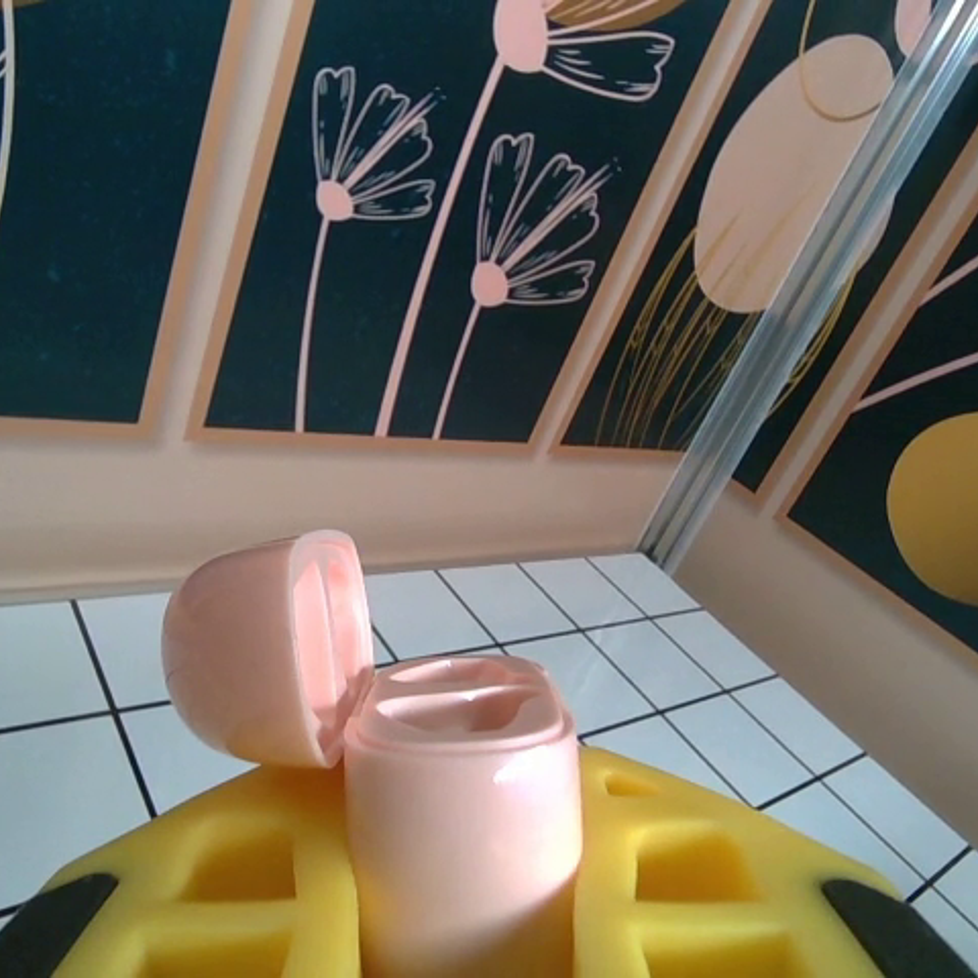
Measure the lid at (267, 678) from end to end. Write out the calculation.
Real size: about 2.0 cm
Opposite edges: (267, 545), (267, 763)
Size in pixels = 763 - 545 = 218 px
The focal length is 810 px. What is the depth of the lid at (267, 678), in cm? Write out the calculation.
Depth = focal length * real size / size in pixels = 810 * 2.0 / 218 = 7.4 cm
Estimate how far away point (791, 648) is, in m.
0.84
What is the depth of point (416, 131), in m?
0.51
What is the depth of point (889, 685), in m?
0.77
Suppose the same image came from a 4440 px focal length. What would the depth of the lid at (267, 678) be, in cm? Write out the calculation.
Depth = focal length * real size / size in pixels = 4440 * 2.0 / 218 = 40.7 cm
